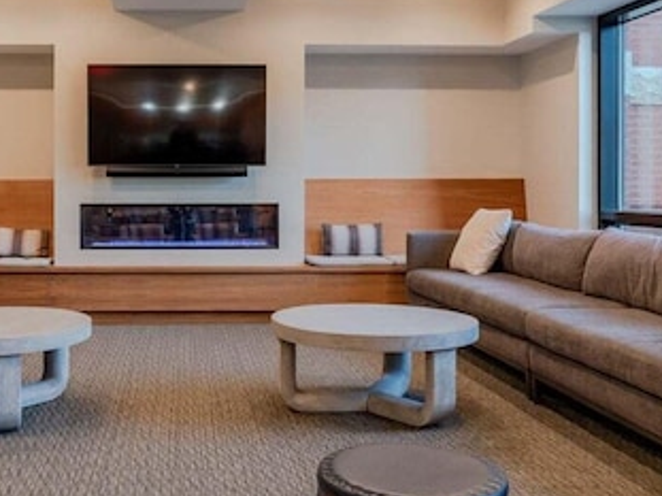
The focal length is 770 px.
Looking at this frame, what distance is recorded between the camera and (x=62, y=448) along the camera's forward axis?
3.17 meters

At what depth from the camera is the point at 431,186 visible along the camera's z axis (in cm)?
721

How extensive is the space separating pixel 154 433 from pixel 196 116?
3324mm

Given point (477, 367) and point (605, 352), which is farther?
point (477, 367)

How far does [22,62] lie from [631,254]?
5091mm

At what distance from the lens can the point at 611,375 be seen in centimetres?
342

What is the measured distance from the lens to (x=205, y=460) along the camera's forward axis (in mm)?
3105

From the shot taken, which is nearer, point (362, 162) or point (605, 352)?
point (605, 352)

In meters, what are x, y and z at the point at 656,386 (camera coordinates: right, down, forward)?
(1.20, 0.51, 3.12)

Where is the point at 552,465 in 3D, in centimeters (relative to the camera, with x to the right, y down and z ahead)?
(85, 84, 326)

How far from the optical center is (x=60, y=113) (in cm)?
601

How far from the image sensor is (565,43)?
20.9 ft

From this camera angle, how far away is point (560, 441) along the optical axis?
11.6 feet

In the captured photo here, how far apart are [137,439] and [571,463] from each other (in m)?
1.77

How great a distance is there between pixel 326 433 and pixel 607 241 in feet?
7.29

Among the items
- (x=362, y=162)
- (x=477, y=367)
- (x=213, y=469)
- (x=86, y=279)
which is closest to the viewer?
(x=213, y=469)

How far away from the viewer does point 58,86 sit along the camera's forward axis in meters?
5.98

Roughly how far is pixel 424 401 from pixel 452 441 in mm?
242

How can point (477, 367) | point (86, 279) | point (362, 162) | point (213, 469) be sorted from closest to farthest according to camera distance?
point (213, 469), point (477, 367), point (86, 279), point (362, 162)

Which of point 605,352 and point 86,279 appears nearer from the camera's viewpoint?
point 605,352

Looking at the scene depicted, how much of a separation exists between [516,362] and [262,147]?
2.85 metres

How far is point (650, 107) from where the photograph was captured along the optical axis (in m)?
5.80

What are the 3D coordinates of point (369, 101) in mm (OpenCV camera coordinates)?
(333, -1347, 7064)
